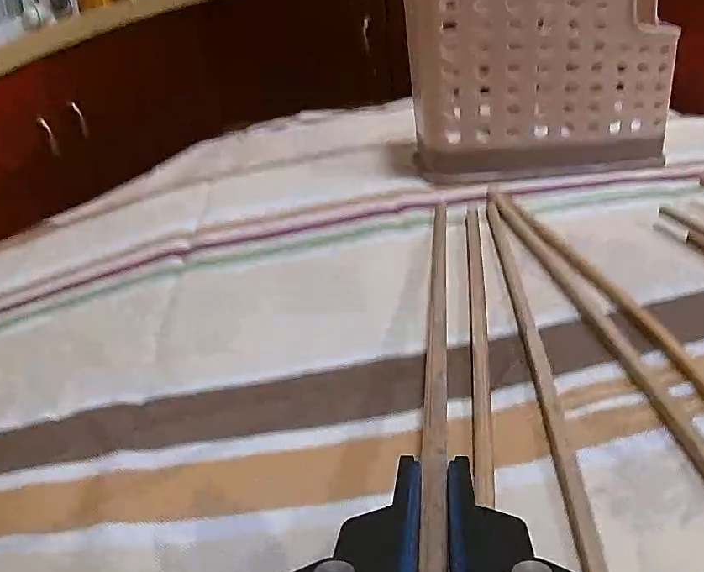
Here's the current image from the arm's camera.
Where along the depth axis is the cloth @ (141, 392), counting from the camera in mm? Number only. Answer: 210
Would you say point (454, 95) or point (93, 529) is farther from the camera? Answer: point (454, 95)
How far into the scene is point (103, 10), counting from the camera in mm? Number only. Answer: 648
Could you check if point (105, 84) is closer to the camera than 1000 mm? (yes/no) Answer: Yes.
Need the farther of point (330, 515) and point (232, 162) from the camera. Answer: point (232, 162)
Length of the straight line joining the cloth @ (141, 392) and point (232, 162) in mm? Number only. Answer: 295
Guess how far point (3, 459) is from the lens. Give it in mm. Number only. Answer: 189
